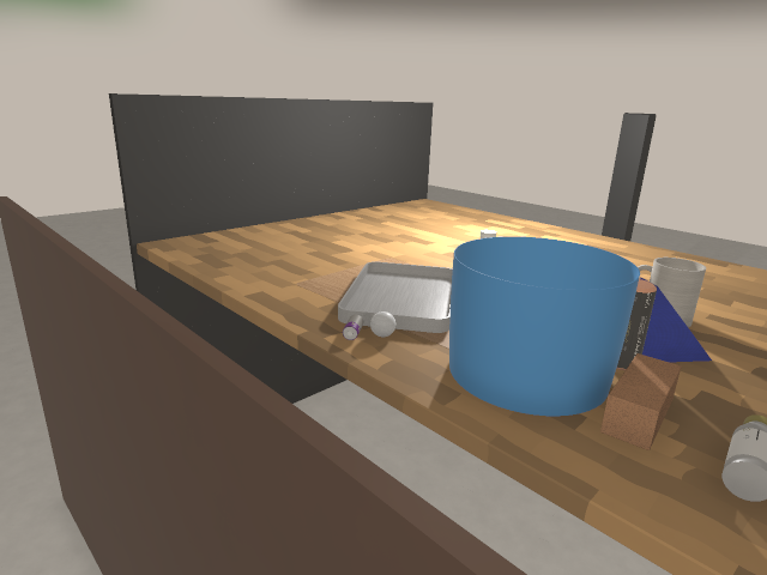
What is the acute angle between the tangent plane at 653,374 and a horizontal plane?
0°
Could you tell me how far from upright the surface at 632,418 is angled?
0°
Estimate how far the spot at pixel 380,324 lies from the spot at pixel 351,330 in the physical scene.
48 millimetres
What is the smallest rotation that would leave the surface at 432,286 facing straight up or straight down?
0°
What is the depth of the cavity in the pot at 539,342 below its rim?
171 millimetres
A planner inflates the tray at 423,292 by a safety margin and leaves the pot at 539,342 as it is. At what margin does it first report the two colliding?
53 millimetres
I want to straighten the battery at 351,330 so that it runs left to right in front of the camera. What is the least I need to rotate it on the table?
81°
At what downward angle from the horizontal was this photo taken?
20°
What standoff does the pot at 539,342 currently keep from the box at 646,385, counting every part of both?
13 millimetres
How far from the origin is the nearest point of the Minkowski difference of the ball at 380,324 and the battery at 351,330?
16 millimetres
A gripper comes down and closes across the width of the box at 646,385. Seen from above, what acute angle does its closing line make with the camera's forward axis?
52°
